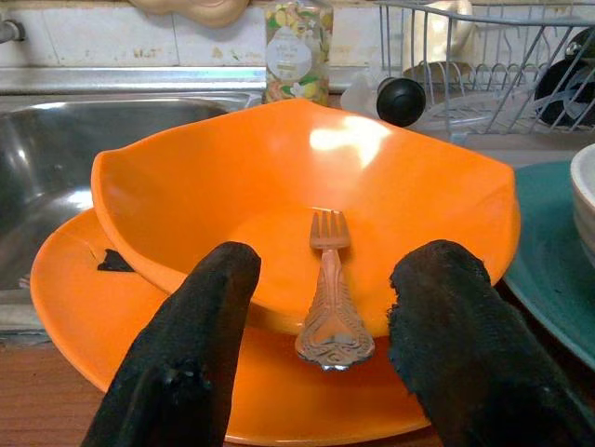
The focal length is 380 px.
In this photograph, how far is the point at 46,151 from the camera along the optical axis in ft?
1.74

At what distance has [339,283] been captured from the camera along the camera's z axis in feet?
0.46

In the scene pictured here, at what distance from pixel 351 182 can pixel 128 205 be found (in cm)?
13.9

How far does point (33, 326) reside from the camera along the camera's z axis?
7.15 inches

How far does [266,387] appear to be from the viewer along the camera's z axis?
0.14 metres

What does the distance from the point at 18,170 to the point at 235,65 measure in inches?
13.53

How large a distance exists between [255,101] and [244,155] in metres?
0.28

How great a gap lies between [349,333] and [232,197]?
0.495 feet

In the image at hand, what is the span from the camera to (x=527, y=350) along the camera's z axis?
6.0cm

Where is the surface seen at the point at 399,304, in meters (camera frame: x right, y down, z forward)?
(0.025, 0.021, 0.090)

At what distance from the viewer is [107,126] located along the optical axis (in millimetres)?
529

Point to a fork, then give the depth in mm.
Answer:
(328,297), 129 mm

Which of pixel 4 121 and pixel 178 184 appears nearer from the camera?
pixel 178 184

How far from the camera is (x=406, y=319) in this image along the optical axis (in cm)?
8.4

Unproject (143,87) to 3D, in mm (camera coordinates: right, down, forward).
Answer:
(-228, -196, 556)

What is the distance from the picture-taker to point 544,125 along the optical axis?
36.7 cm

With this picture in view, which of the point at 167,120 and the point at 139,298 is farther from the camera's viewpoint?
the point at 167,120

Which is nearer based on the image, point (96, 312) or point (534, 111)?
point (96, 312)
